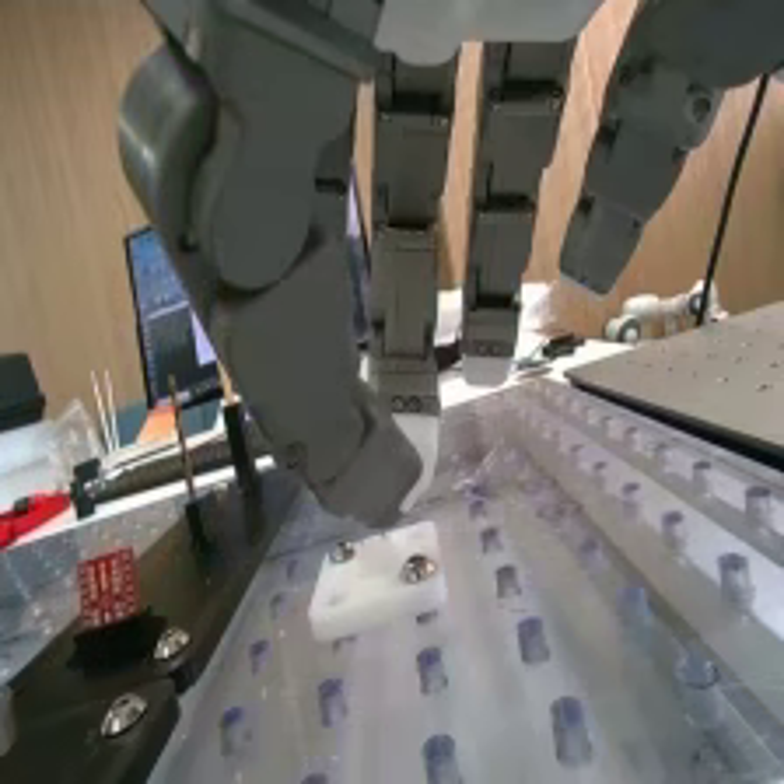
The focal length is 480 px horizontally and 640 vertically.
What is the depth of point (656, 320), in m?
2.431
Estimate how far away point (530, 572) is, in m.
0.136
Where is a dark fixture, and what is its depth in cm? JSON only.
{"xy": [218, 568], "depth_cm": 18.8}
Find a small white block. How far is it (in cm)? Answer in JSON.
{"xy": [376, 582], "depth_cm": 14.1}
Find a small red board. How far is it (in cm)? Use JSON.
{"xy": [110, 586], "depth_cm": 15.5}
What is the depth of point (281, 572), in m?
0.185
